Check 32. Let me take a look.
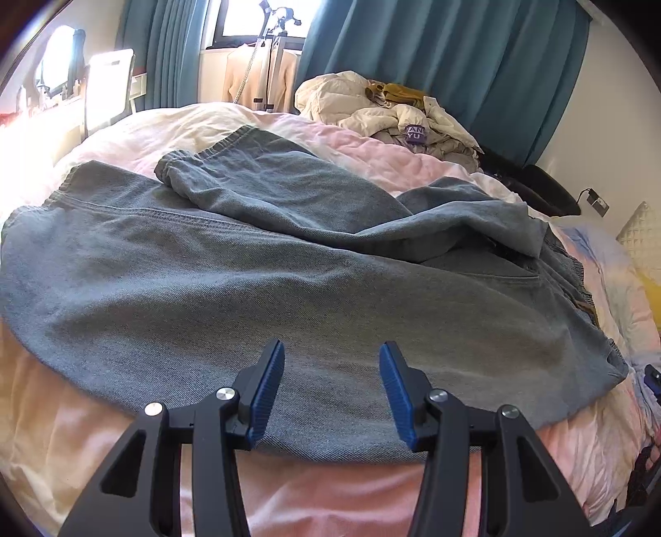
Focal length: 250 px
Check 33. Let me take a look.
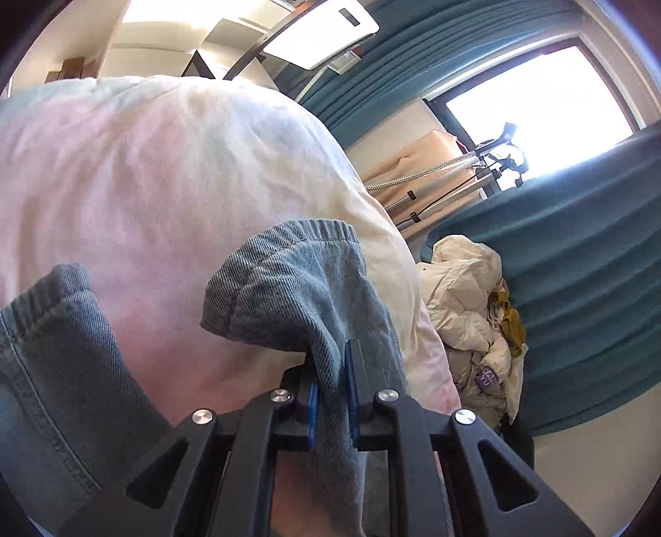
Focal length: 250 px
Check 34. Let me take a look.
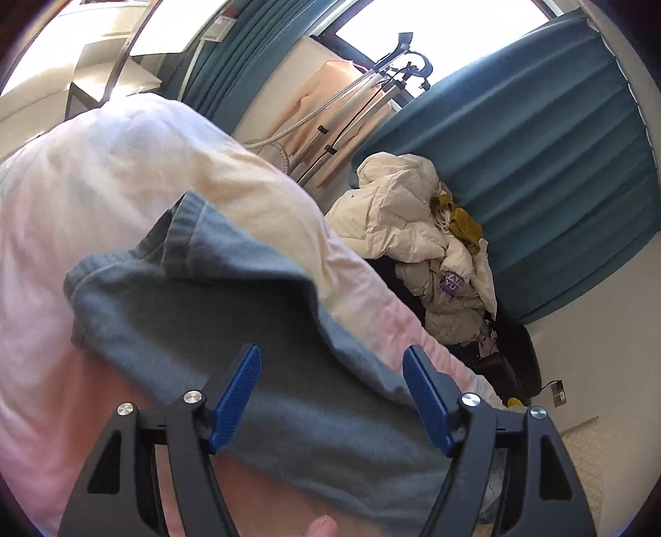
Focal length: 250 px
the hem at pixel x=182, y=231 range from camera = 155 mm
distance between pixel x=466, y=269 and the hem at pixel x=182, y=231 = 910 mm
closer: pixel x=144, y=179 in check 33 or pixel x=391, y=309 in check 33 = Pixel x=144, y=179 in check 33
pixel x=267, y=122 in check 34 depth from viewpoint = 1151 mm
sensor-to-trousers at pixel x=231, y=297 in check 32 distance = 163 mm
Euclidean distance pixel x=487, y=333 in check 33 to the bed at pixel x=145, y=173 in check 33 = 1032 mm
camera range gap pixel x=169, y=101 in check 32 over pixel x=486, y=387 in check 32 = 858 mm
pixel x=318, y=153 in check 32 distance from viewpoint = 392 mm
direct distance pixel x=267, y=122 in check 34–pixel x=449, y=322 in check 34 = 1337 mm
